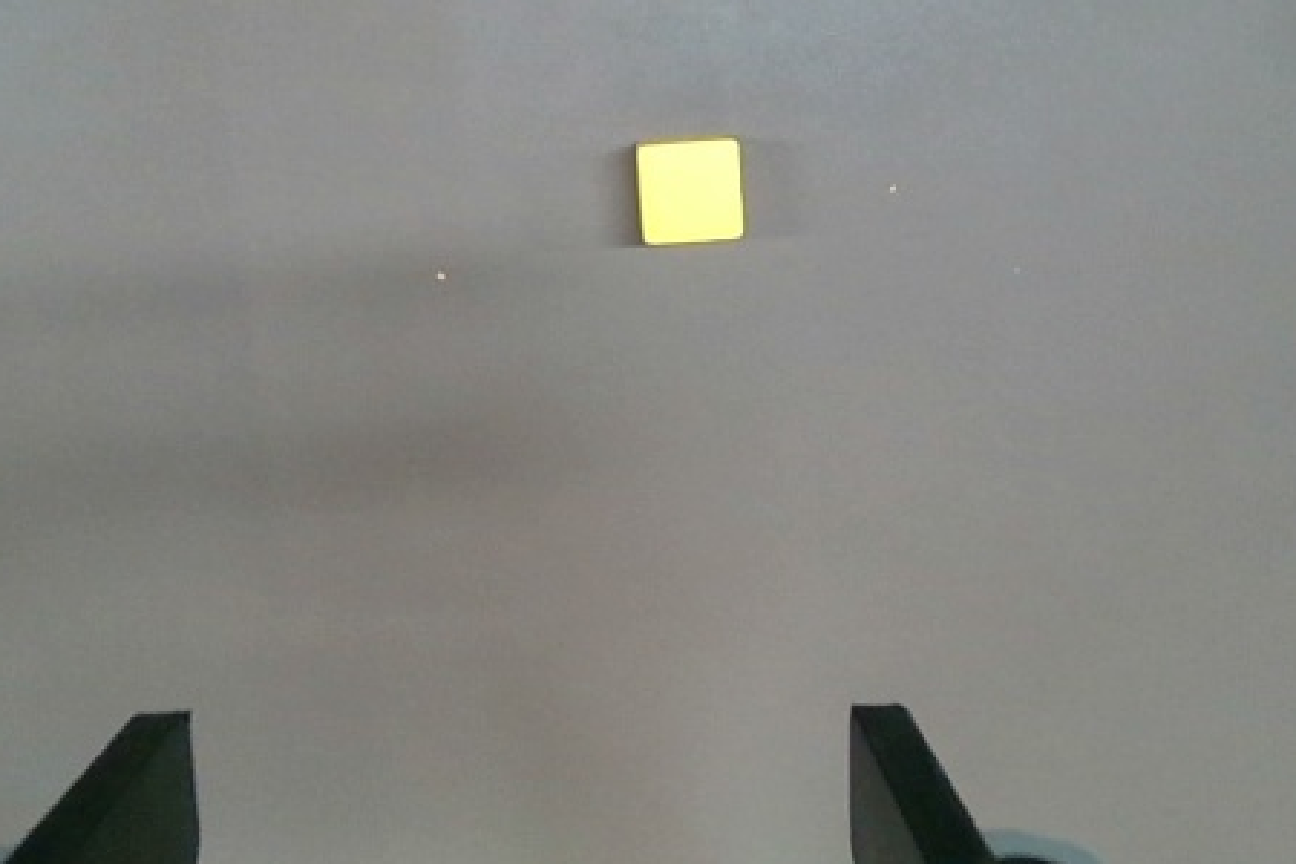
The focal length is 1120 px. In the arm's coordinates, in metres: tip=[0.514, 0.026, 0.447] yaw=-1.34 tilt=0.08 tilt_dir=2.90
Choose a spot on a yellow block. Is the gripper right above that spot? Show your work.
Yellow block: pixel (689, 177)
Where the gripper would land: (600, 277)
Gap right in the image: about 0.046 m
Gap up in the image: about 0.055 m
Image right, in the arm's axes = (cos(yaw), sin(yaw)) = (cos(-1.34), sin(-1.34)) = (0.229, -0.973)
Image up, in the arm's axes = (-sin(yaw), cos(yaw)) = (0.973, 0.229)
Move = gap right * image right + gap up * image up = 0.046 * (0.229, -0.973) + 0.055 * (0.973, 0.229) = (0.064, -0.032) m
New position = tip + move = (0.514, 0.026) + (0.064, -0.032) = (0.578, -0.006) m
Length of the move = sqrt(0.064^2 + (-0.032)^2) = 0.072 m
Lined up (within 0.02 m)? 0.072 >= 0.02, so no
